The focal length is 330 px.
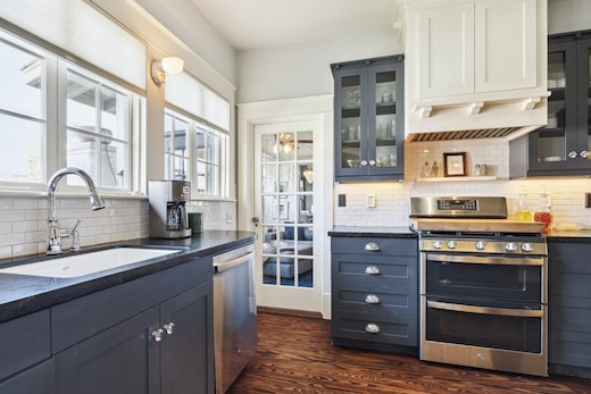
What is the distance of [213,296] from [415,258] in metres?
1.58

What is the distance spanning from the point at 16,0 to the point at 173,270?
1.39m

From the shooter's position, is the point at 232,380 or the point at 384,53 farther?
the point at 384,53

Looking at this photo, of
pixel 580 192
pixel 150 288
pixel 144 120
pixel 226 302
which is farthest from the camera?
pixel 580 192

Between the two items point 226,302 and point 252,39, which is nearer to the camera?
point 226,302

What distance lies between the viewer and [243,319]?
6.69 feet

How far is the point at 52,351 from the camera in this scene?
0.81 m

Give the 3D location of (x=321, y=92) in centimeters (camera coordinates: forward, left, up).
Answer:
(335, -25, 106)

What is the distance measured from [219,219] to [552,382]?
280cm

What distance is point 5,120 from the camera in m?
1.37

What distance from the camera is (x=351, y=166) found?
9.80 feet

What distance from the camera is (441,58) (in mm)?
2468

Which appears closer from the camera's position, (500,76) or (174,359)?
(174,359)

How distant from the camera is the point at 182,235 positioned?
6.76ft

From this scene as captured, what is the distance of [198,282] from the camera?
5.03 feet

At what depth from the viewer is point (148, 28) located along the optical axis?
84.5 inches

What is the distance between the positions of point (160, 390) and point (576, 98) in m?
3.23

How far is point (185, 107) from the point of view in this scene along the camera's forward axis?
2728 millimetres

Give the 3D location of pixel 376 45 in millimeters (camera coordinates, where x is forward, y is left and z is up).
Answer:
(3217, -777, 1463)

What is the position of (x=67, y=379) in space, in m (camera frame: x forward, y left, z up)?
(0.86, 0.63, -0.51)

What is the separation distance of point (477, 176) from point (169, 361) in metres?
2.77

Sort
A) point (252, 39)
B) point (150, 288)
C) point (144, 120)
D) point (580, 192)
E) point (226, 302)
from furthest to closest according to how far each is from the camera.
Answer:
point (252, 39)
point (580, 192)
point (144, 120)
point (226, 302)
point (150, 288)

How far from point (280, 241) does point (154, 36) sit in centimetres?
220
